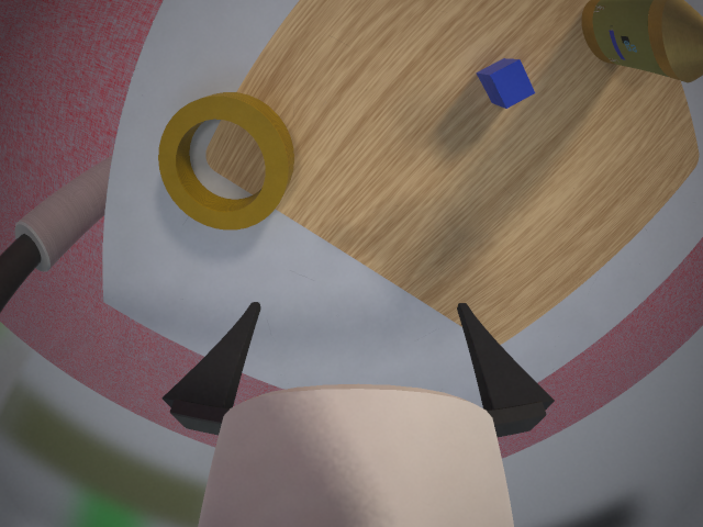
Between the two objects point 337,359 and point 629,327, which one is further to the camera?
point 629,327

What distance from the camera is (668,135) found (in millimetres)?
171

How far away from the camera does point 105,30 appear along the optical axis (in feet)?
2.105

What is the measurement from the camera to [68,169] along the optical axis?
3.269 ft

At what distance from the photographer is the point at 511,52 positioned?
162 millimetres

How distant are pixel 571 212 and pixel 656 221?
16.2 centimetres

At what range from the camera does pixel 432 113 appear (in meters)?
0.199

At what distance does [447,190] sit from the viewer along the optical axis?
237 millimetres

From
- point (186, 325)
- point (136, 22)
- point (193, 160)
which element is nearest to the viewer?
point (193, 160)

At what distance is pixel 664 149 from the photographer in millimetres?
182

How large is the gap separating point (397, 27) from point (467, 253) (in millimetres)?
206

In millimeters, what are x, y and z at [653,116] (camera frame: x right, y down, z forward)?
(301, -146, 165)

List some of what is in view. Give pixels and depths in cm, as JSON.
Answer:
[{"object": "block", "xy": [505, 82], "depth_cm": 15.7}]

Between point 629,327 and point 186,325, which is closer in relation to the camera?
point 186,325

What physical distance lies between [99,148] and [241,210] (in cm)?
136.8

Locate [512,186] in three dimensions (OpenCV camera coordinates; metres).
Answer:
(0.140, -0.067, 0.230)

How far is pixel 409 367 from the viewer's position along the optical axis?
39.5cm

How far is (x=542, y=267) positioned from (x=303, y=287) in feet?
0.848
